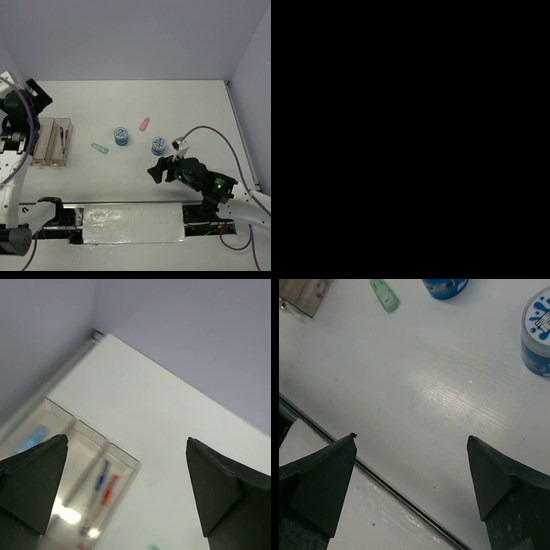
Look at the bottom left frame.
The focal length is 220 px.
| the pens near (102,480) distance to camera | 45 cm |
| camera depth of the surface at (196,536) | 46 cm |
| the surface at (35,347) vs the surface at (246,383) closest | The surface at (35,347) |
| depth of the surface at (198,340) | 53 cm |
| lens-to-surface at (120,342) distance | 63 cm |
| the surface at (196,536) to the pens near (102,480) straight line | 23 cm |
